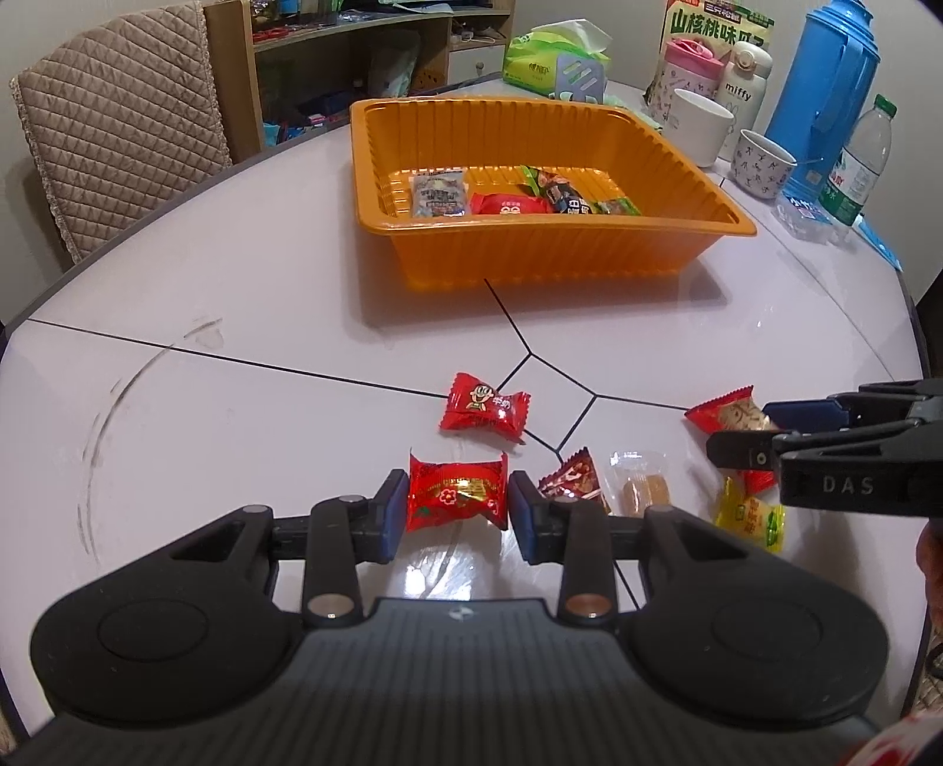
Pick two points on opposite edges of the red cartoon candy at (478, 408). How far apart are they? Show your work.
Real size ≈ 4.1 cm
Edges: (447, 400), (526, 421)
Size in pixels = √((526 − 447)² + (421 − 400)²) = 82 px
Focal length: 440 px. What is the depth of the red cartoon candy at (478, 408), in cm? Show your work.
Depth = focal length × real size / size in pixels = 440 × 4.1 / 82 = 22.0 cm
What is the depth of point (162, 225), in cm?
31.4
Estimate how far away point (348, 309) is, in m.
0.265
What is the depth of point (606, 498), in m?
0.205
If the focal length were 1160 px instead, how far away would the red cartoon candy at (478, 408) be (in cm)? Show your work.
Depth = focal length × real size / size in pixels = 1160 × 4.1 / 82 = 58.0 cm
